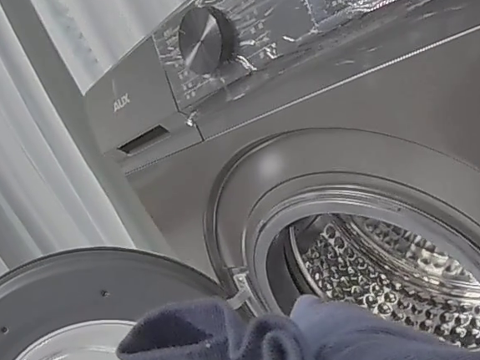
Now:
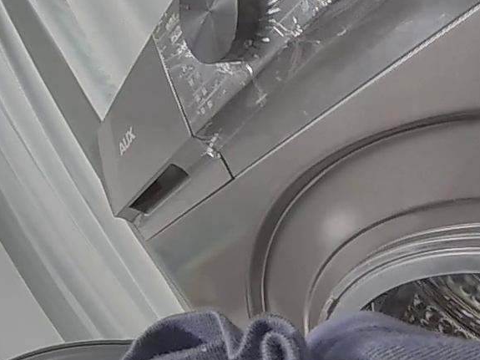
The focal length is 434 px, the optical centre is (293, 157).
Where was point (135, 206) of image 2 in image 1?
[122, 148]
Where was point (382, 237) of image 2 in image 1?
[296, 186]
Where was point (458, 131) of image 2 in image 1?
[342, 134]
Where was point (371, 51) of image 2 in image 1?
[297, 85]
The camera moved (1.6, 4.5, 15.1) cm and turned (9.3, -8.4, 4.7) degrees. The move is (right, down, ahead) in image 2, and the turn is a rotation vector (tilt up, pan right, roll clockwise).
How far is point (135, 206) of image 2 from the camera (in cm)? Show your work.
Same point in image 1: (122, 148)
Lens distortion: too large to triangulate
Depth by eye ~ 40.5 cm
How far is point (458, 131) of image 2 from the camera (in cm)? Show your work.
Same point in image 1: (342, 134)
Lens distortion: too large to triangulate
Depth by eye ~ 19.3 cm
